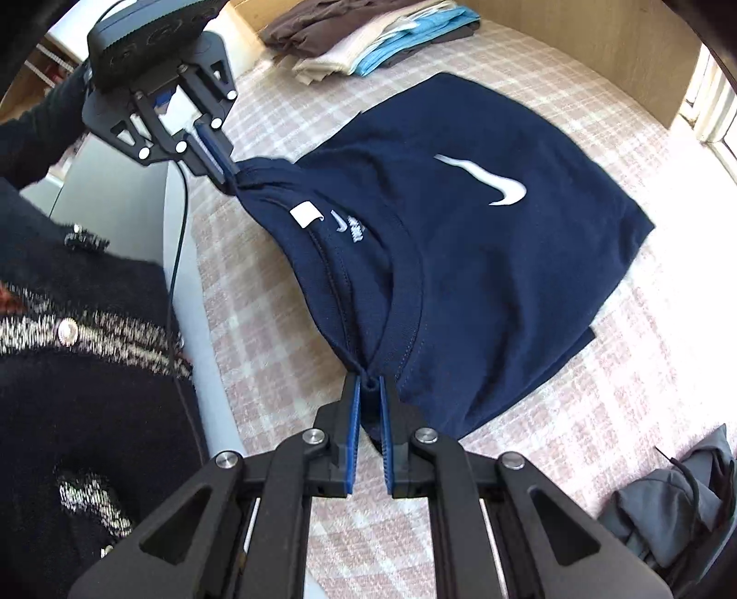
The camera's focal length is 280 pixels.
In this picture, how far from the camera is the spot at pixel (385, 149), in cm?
Somewhere near 20.6 centimeters.
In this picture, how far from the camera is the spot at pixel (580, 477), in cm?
Somewhere near 15.6 centimeters.
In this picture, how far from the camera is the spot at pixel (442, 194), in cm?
Somewhere near 18.5 centimeters.
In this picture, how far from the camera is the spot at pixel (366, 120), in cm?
Somewhere near 21.8 centimeters.
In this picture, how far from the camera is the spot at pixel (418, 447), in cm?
Somewhere near 6.8 centimeters.
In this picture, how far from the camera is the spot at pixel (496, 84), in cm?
Somewhere near 28.5 centimeters.
